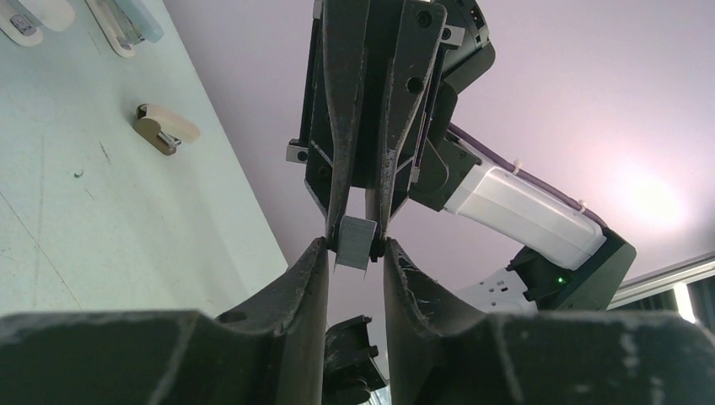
how far away is the spot at (550, 273) from the spot at (337, 375)
Report lengths in cm. Answer: 26.4 centimeters
Out of the spot at (509, 230) and the spot at (643, 237), which is closer in? Answer: the spot at (509, 230)
So how far away from us is the spot at (537, 127) in this picture, in cm? Answer: 66.4 centimeters
